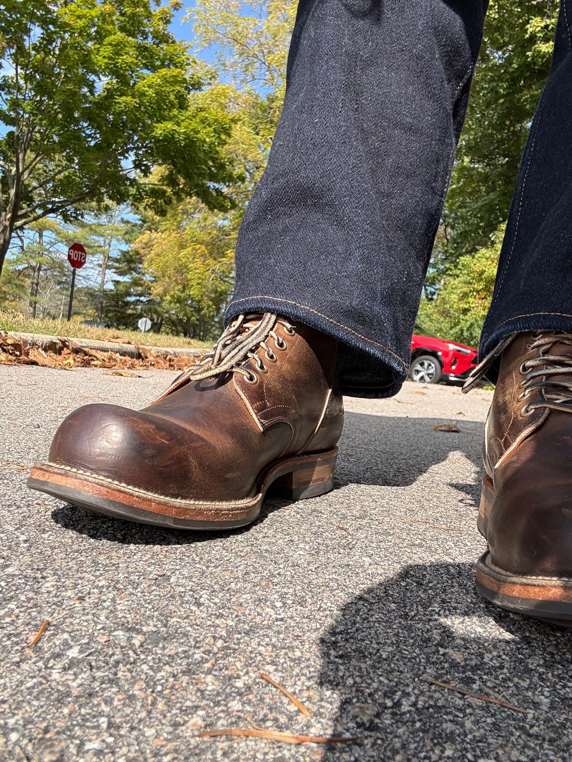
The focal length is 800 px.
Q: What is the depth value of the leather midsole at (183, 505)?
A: Roughly 61.2 centimetres
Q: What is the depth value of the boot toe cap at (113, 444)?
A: Roughly 59.0 centimetres
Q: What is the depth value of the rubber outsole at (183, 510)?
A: Roughly 61.2 centimetres
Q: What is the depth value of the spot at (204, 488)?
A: Roughly 62.6 centimetres
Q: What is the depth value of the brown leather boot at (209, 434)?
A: Roughly 64.6 centimetres
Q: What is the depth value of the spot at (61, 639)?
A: Roughly 47.2 centimetres
